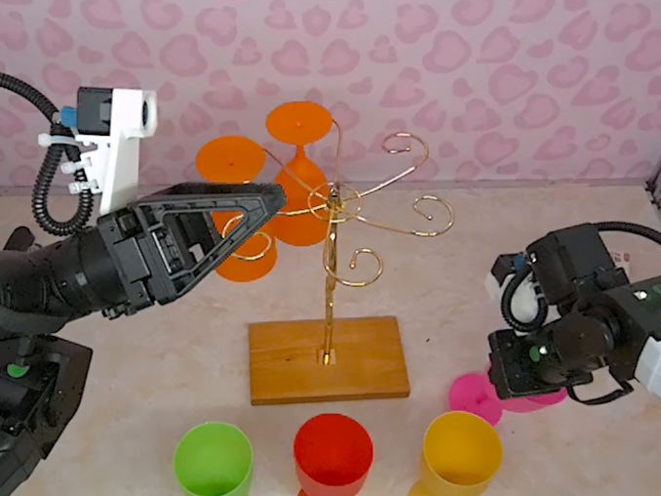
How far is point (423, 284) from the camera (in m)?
1.102
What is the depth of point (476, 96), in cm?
113.7
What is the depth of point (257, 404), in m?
0.974
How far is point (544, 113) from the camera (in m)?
1.155
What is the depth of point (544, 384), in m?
0.727
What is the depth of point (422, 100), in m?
1.138
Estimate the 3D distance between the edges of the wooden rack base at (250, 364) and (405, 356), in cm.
21.5
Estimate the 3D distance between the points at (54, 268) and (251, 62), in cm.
66.6
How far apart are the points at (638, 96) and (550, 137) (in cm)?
14.0
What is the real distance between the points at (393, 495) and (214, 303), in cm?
37.0
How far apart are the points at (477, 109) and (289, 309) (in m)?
0.437
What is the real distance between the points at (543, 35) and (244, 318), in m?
0.597
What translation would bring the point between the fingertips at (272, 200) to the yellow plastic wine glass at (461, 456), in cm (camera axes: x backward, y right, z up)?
-32.6, 20.8, -26.1
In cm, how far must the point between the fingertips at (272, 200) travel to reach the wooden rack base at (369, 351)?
56.4
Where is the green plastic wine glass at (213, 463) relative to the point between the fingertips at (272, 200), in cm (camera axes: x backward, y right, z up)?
-32.9, -6.7, -26.9
